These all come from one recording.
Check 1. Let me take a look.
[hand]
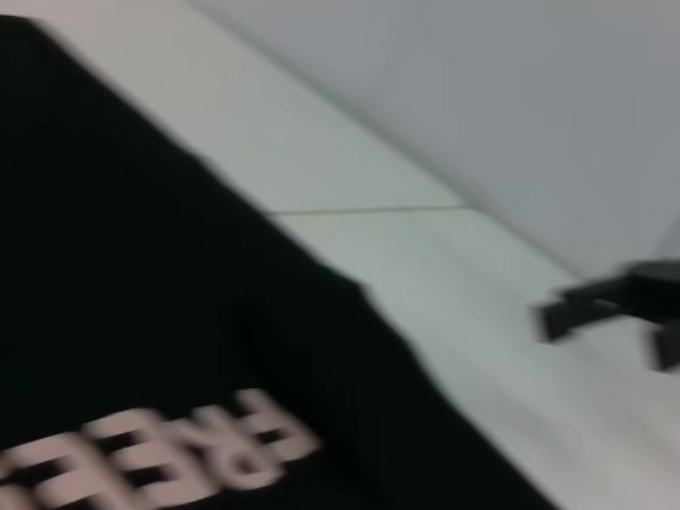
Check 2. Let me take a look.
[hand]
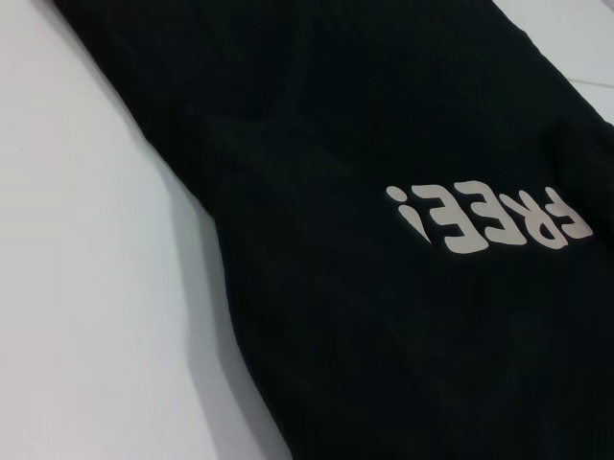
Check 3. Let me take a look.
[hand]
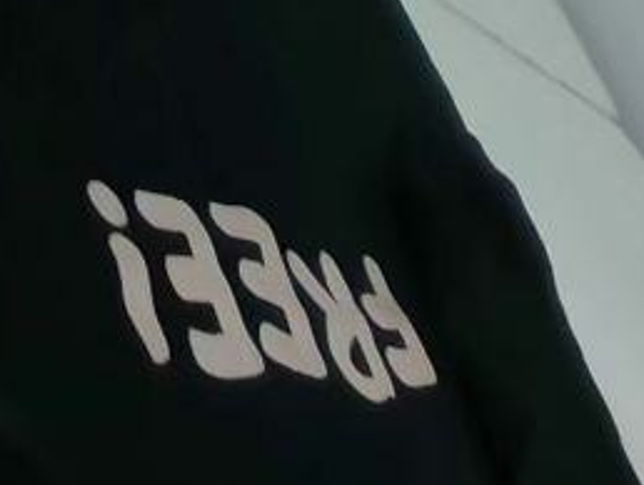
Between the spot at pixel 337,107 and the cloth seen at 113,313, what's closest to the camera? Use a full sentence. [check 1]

Of the cloth seen at 113,313 and the spot at pixel 337,107, the one nearer the lens is the cloth seen at 113,313.

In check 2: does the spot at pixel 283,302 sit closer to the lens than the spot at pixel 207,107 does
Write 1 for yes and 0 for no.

1

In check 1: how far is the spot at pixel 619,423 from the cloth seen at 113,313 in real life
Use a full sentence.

Taking depth into account, the cloth seen at 113,313 and the spot at pixel 619,423 are 0.401 metres apart.

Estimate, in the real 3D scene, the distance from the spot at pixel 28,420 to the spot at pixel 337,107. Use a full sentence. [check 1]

Going straight from the spot at pixel 28,420 to the spot at pixel 337,107 covers 0.769 metres.

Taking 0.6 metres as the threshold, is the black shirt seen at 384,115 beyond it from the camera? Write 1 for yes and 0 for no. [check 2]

0

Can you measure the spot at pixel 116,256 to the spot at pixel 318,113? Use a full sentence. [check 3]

Measured in 3D, the distance from the spot at pixel 116,256 to the spot at pixel 318,113 is 0.188 metres.

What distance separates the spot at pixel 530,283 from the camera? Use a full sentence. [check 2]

The spot at pixel 530,283 appears at a camera distance of 0.348 metres.

